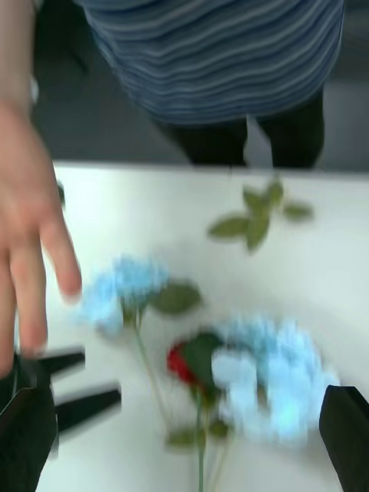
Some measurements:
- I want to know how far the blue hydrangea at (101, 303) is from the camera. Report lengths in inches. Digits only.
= 15.4
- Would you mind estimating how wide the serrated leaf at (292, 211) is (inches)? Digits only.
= 1.1
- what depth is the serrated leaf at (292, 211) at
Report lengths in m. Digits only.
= 0.449
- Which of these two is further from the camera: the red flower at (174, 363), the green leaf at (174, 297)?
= green leaf
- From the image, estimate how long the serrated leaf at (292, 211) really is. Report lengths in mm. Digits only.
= 43
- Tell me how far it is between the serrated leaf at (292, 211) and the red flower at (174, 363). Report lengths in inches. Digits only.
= 10.9
